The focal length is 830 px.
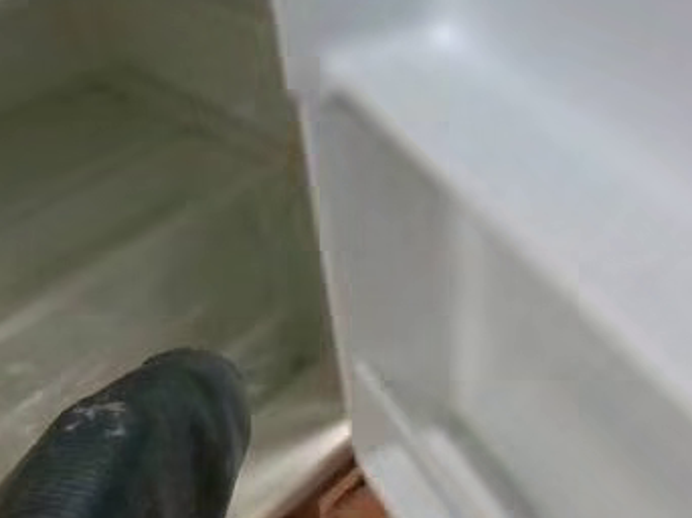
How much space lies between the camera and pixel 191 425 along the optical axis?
85mm

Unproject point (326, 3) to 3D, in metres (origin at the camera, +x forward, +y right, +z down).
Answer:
(0.399, -0.007, -0.117)

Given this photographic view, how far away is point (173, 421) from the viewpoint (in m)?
0.081

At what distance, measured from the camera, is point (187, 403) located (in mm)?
86

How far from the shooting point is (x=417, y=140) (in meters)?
0.361

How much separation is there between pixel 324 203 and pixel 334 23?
0.106m

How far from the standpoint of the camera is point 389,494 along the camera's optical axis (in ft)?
1.941

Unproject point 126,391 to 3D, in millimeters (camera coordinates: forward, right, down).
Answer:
(85, -22, 13)

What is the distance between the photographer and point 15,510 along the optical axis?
0.217 feet

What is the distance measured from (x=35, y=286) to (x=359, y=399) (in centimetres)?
24.9

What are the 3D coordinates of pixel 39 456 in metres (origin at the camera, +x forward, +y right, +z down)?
(0.073, -0.026, 0.017)

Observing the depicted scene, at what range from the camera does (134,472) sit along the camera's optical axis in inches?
2.79

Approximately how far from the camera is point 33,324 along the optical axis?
0.577 metres

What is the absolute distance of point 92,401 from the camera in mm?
82
